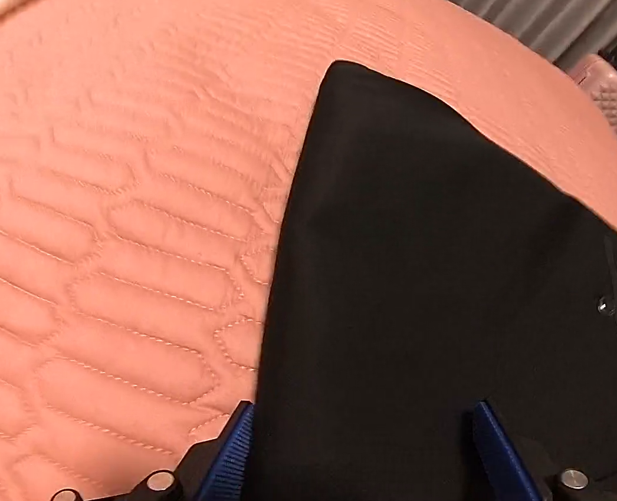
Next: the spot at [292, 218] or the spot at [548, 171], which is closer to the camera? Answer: the spot at [292, 218]
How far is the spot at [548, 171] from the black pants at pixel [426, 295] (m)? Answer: 0.228 metres
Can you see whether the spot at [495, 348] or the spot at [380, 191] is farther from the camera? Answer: the spot at [380, 191]
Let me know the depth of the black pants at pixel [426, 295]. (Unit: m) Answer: 0.156 metres
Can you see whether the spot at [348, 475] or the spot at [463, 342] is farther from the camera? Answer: the spot at [463, 342]
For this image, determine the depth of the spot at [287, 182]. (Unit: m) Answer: 0.174 metres
